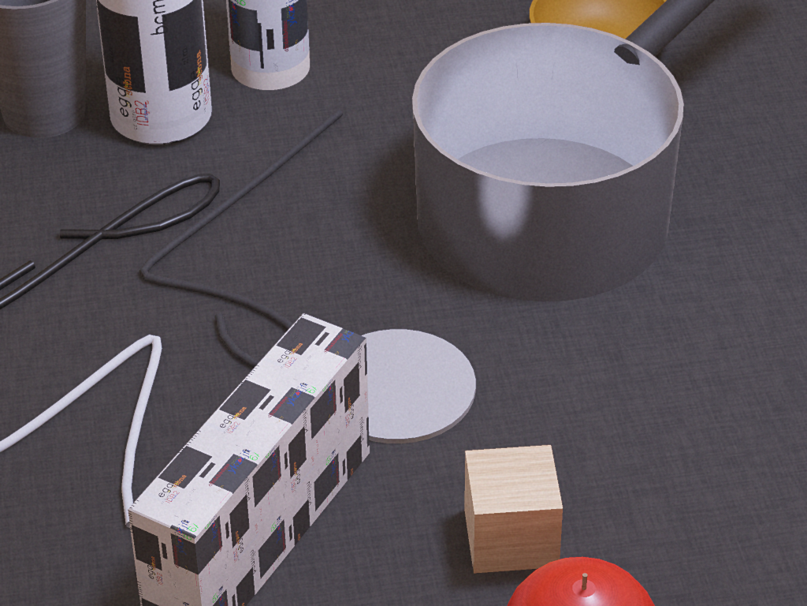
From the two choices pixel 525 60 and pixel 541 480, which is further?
pixel 525 60

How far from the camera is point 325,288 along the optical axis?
1.414m

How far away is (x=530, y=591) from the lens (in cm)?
113.8

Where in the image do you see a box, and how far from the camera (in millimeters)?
[255, 473], 1173 millimeters

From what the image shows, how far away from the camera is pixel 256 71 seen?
1.561m

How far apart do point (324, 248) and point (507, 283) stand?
0.127m

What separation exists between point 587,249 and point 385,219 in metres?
0.154

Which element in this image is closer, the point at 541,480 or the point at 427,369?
the point at 541,480

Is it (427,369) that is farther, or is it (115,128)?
(115,128)

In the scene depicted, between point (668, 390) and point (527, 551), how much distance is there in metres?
0.169

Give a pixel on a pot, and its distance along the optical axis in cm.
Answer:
(549, 134), 151.8 cm

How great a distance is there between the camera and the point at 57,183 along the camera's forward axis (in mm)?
1495

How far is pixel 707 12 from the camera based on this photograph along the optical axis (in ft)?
5.368

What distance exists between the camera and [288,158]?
1507 millimetres

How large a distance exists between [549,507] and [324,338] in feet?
0.514

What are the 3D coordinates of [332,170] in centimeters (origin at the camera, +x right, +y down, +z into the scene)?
(-4.7, -8.9, 150.3)

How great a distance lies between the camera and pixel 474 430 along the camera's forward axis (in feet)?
4.329

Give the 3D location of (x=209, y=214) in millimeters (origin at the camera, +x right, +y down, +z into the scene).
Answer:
(-127, -58, 1461)

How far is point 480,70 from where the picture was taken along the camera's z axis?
1.471 meters
